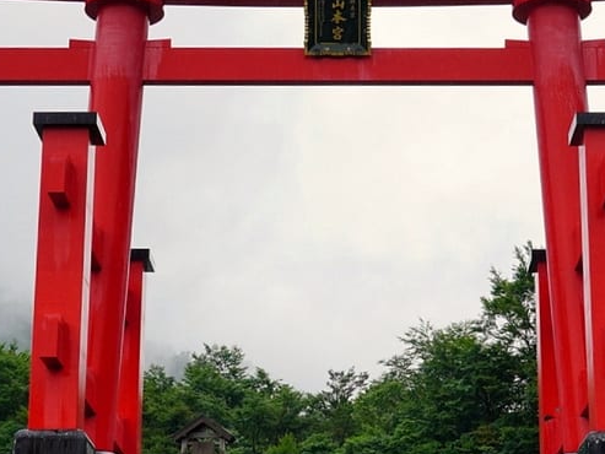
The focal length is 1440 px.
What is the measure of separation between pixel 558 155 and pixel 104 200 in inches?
259

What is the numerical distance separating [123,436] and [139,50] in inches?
239

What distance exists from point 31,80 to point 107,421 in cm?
519

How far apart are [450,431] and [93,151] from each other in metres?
12.9

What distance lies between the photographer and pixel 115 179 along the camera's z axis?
20824mm

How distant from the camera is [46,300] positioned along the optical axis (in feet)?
63.5

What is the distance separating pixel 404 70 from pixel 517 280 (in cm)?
1138

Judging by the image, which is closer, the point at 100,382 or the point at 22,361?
the point at 100,382

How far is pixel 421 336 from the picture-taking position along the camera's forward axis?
112ft

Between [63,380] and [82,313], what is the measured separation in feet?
3.10

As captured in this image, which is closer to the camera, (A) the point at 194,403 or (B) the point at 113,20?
(B) the point at 113,20

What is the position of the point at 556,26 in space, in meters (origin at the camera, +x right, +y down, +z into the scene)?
(3.74, -2.95, 21.15)

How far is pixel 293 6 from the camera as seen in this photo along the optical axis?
22.1 m

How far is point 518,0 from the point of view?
70.4 ft

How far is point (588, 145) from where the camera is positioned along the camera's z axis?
19.8 m

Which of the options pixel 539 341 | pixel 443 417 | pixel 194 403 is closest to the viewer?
pixel 539 341

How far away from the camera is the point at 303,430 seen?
1701 inches

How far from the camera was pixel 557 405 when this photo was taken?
2241 centimetres

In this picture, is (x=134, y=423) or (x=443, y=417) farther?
(x=443, y=417)

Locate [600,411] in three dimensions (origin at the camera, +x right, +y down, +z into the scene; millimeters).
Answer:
(3900, 2415, 18783)

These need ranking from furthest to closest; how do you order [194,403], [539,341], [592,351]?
[194,403]
[539,341]
[592,351]

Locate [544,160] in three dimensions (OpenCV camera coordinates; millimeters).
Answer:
(3540, -980, 21049)

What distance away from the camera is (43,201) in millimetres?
19882
